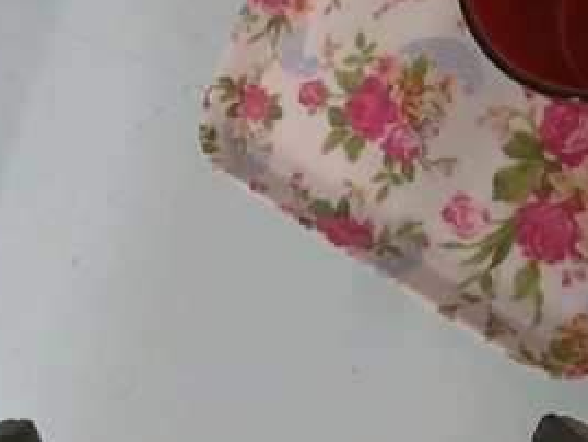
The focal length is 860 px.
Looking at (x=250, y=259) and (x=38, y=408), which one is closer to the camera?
(x=250, y=259)

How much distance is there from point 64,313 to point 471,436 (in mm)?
241

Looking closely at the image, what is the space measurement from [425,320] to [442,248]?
0.099 ft

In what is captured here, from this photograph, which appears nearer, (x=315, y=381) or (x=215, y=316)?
(x=315, y=381)

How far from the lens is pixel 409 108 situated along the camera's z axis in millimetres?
358

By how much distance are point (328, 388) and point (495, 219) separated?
0.340 feet

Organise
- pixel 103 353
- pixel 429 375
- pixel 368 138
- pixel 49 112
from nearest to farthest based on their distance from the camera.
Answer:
pixel 429 375
pixel 368 138
pixel 103 353
pixel 49 112

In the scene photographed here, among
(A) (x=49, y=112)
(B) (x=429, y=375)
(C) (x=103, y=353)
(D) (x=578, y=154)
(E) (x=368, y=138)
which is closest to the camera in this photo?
(D) (x=578, y=154)

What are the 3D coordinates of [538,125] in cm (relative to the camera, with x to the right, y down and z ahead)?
(9.2, -3.5, 32.8)

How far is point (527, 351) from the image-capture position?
1.025 feet

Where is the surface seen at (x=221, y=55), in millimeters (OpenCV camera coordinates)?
(-34, -77, 418)

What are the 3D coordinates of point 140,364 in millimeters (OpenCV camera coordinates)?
(-79, 74, 434)

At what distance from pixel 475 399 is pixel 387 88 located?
13.3cm

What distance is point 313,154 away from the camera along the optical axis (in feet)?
1.258

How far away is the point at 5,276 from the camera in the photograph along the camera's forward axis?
0.497 meters

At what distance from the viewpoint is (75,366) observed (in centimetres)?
46.1

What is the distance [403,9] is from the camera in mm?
364

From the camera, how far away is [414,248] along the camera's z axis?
1.158ft

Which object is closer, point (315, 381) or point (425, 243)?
point (425, 243)

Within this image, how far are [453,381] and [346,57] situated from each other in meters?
0.145

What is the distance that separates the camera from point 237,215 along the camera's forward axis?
0.407m

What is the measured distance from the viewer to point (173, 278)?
0.425 metres

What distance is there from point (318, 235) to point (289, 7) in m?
0.107
